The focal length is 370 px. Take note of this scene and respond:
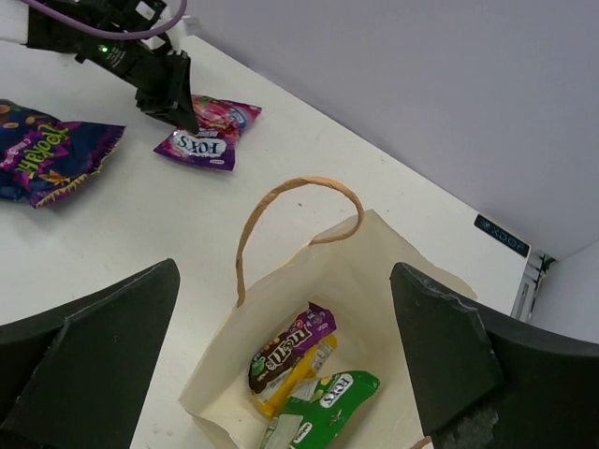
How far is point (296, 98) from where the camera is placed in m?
0.76

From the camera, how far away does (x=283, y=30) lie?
67.9cm

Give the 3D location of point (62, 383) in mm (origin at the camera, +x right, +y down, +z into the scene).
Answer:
(-51, 33, 78)

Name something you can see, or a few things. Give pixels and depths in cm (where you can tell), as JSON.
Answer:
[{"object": "dark purple bar", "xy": [292, 346], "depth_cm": 45.4}, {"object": "big purple bag", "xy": [42, 159], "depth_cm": 50.6}, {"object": "yellow-orange bar", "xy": [304, 376]}, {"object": "green-white bag", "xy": [328, 400], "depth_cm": 36.1}, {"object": "tan paper bag", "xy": [402, 253], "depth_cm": 31.0}]

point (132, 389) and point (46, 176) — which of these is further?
point (46, 176)

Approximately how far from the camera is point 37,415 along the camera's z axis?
0.07m

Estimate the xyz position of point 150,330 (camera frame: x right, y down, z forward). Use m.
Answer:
(-0.051, 0.034, 0.124)

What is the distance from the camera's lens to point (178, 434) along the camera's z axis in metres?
0.43

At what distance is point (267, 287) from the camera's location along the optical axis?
11.48 inches

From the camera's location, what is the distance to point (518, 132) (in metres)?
0.56

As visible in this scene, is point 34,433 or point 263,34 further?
point 263,34

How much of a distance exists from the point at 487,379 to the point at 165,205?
0.56m

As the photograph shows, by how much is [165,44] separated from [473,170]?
21.46 inches

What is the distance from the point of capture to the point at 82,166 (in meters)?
0.52

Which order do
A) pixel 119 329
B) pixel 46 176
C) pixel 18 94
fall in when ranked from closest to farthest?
1. pixel 119 329
2. pixel 46 176
3. pixel 18 94

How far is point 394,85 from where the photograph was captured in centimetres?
62.9

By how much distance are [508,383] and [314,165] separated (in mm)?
626

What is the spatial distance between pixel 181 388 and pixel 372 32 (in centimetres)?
59.6
